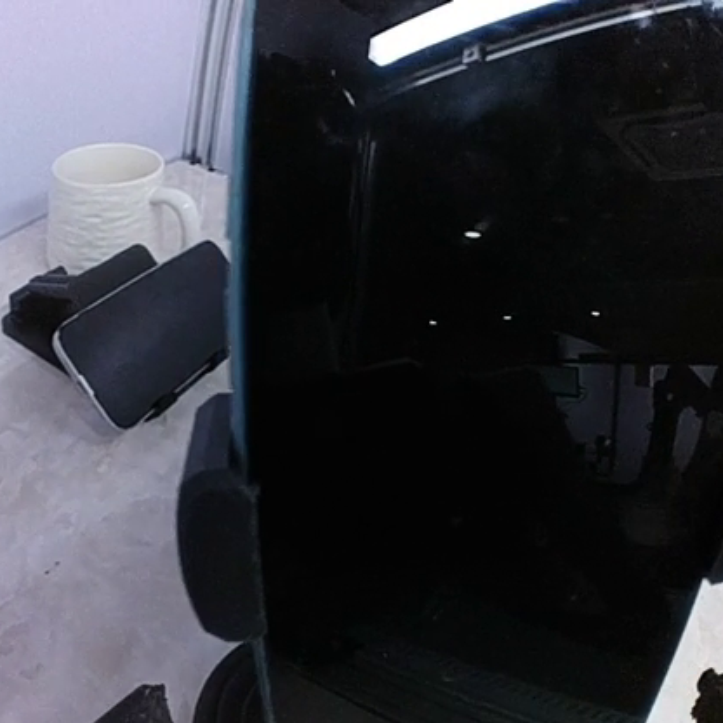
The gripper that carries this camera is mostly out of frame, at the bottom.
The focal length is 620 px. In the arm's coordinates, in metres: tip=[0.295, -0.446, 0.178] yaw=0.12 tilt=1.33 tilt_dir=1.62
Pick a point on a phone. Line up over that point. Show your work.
Phone: pixel (513, 400)
Where the gripper would land: (435, 722)
Error right in the picture ≈ -0.004 m
Error up in the picture ≈ 0.019 m
Picture right, in the arm's axes = (cos(yaw), sin(yaw)) = (cos(0.12), sin(0.12)) = (0.993, 0.120)
Picture up, in the arm's axes = (-sin(yaw), cos(yaw)) = (-0.120, 0.993)
Move = error right · picture right + error up · picture up = -0.004 · (0.993, 0.120) + 0.019 · (-0.120, 0.993) = (-0.006, 0.018) m
Goal = tip + move = (0.295, -0.446) + (-0.006, 0.018) = (0.289, -0.428) m
Length of the move = √((-0.006)² + 0.018²) = 0.019 m
Lined up already (within 0.02 m)? 0.019 < 0.02, so yes
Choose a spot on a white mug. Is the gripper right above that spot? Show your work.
White mug: pixel (115, 198)
Where the gripper would land: (435, 722)
Error right in the picture ≈ -0.202 m
Error up in the picture ≈ 0.351 m
Picture right, in the arm's axes = (cos(yaw), sin(yaw)) = (cos(0.12), sin(0.12)) = (0.993, 0.120)
Picture up, in the arm's axes = (-sin(yaw), cos(yaw)) = (-0.120, 0.993)
Move = error right · picture right + error up · picture up = -0.202 · (0.993, 0.120) + 0.351 · (-0.120, 0.993) = (-0.243, 0.324) m
Goal = tip + move = (0.295, -0.446) + (-0.243, 0.324) = (0.052, -0.122) m
Length of the move = √((-0.243)² + 0.324²) = 0.405 m
Lined up (within 0.02 m)? 0.405 ≥ 0.02, so no
